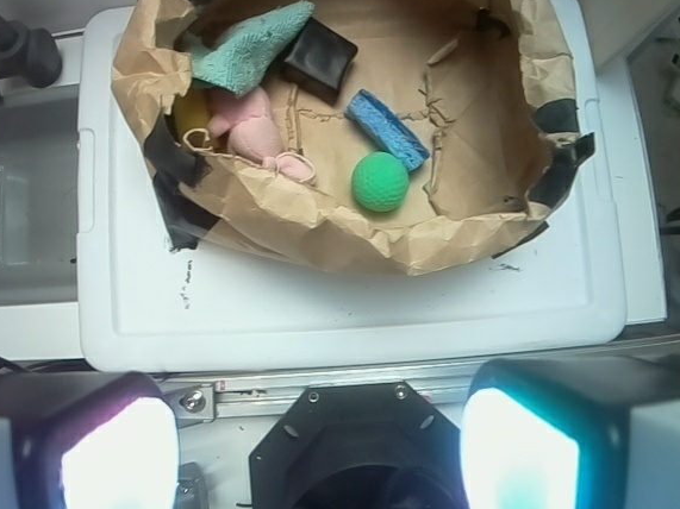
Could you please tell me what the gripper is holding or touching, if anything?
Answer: The gripper does not appear to be holding or touching anything.
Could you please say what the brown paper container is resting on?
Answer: A white plastic lid or bin
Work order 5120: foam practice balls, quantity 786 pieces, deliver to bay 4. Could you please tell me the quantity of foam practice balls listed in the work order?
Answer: The work order lists 786 pieces.
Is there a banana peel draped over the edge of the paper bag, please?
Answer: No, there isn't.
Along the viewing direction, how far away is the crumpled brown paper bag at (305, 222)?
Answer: 19.5 centimeters
